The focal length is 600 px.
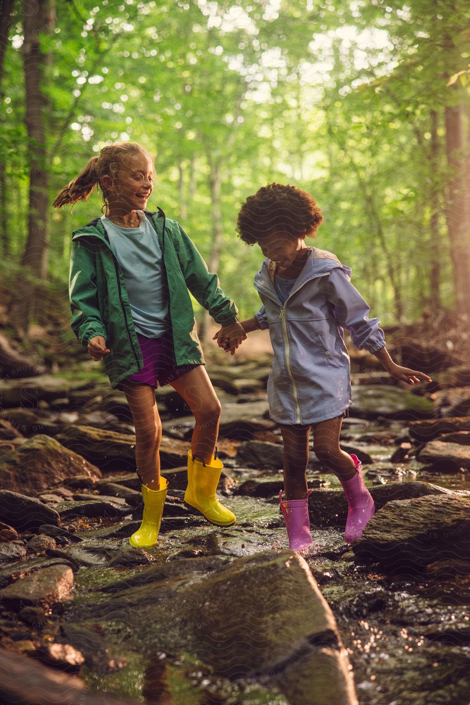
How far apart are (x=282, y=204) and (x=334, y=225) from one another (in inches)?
398

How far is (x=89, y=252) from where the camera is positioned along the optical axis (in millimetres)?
2508

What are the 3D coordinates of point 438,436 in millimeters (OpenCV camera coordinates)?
(1456, 599, 4324)

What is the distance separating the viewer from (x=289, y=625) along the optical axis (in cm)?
162

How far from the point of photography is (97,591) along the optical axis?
2.06 meters

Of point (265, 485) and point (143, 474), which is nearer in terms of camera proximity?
point (143, 474)

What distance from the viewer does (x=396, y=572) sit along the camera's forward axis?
2.16 metres

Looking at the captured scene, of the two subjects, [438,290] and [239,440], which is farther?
[438,290]

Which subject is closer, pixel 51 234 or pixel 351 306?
pixel 351 306

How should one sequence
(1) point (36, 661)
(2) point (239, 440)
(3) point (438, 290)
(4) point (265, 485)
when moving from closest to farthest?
(1) point (36, 661), (4) point (265, 485), (2) point (239, 440), (3) point (438, 290)

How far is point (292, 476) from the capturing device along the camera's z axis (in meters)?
2.50

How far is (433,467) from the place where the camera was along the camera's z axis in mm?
3664

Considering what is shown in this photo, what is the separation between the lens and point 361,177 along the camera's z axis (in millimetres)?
11578

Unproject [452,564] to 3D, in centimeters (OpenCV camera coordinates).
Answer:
(76, 74, 211)

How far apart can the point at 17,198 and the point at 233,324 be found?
11275 mm

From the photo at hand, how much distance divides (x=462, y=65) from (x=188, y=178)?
57.7ft

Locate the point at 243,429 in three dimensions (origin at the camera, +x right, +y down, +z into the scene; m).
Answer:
(0.07, 0.63, 4.95)

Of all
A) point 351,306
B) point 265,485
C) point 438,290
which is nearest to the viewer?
point 351,306

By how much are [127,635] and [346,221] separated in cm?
1020

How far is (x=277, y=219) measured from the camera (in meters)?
2.47

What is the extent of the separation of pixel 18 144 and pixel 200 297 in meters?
5.04

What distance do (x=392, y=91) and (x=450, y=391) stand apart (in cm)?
291

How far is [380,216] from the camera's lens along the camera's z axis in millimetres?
8523
